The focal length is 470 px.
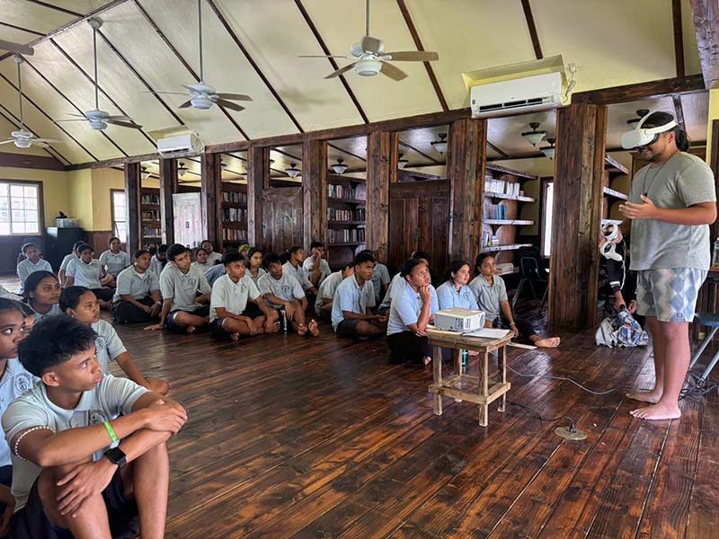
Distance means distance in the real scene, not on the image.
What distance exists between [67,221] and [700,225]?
1355 cm

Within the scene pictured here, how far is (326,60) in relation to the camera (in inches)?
246

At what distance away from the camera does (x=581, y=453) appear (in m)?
2.41

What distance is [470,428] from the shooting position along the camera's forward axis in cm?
270

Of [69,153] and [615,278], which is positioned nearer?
[615,278]

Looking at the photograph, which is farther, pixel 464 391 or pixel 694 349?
pixel 694 349

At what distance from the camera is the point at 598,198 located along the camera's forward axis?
5.27 metres

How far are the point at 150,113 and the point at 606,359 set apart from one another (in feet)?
28.3

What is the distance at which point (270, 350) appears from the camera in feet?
14.7

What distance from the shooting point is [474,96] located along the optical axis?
5.64m

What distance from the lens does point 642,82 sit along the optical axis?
15.9 ft

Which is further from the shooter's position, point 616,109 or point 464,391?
point 616,109

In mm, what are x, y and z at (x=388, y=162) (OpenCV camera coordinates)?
(427, -1570, 6844)

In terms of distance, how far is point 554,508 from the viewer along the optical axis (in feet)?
6.31

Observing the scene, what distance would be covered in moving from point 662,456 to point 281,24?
6.01m

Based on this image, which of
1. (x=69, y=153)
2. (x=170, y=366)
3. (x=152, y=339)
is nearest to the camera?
(x=170, y=366)

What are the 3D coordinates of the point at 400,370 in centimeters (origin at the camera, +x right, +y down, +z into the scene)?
(33, 82, 381)

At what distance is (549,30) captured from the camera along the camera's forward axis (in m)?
4.84

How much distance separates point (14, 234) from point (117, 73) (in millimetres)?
6223

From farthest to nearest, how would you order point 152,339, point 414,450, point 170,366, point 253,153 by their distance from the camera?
point 253,153
point 152,339
point 170,366
point 414,450

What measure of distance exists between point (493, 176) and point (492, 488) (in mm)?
6585

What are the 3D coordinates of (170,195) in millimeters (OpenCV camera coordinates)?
(-4101, -1607, 10148)

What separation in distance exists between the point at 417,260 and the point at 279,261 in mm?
2253
